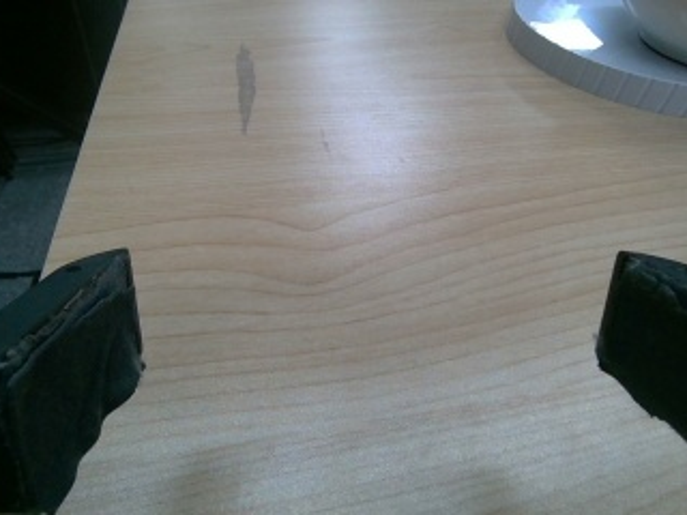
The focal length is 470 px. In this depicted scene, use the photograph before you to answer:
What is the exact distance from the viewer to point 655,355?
0.08 meters

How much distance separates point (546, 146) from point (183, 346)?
0.18 meters

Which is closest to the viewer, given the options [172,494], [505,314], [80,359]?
[80,359]

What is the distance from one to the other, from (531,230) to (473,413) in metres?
0.08

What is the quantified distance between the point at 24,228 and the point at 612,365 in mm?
1202

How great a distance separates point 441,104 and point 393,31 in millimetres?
89

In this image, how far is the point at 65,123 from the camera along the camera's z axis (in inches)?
42.64

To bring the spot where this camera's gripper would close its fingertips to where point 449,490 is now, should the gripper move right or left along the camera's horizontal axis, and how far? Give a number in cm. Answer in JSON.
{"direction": "right", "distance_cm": 2.1}

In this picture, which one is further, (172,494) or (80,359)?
(172,494)

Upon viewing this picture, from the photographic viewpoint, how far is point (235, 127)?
21.3 cm

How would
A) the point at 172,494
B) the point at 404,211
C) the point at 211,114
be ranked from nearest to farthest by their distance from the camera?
the point at 172,494 < the point at 404,211 < the point at 211,114

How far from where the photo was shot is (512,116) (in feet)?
0.75

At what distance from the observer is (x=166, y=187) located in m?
0.18

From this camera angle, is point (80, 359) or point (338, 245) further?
point (338, 245)

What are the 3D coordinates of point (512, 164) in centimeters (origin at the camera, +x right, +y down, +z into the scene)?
(7.2, -4.0, 20.3)

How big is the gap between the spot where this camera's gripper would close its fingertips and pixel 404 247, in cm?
5.8

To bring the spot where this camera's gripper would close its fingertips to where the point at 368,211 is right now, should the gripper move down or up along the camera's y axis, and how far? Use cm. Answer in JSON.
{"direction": "up", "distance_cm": 2.0}

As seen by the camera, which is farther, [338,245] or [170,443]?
[338,245]

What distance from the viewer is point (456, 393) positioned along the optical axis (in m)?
0.13

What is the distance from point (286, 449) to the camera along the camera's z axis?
0.12 m

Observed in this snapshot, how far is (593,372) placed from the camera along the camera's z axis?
0.14 meters

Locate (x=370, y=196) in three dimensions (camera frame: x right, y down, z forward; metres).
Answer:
(0.010, -0.024, 0.185)

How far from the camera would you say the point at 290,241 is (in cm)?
16.6

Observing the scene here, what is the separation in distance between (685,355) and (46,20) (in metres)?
1.24

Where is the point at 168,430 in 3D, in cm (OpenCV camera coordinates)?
(-4.6, 4.5, 11.9)

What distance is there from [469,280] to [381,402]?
55 mm

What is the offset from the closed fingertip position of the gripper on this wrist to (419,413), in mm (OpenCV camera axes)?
(16, 40, 14)
